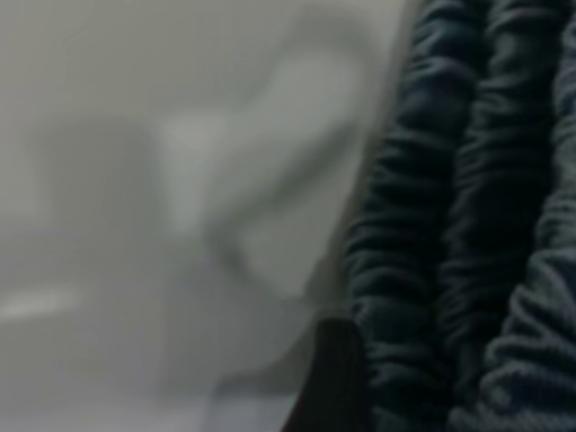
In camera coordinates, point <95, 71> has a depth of 12.6 centimetres.
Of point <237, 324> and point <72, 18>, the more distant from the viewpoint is point <237, 324>.
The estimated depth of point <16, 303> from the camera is 12.3 centimetres.
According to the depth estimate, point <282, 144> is 14.5 centimetres from the camera.
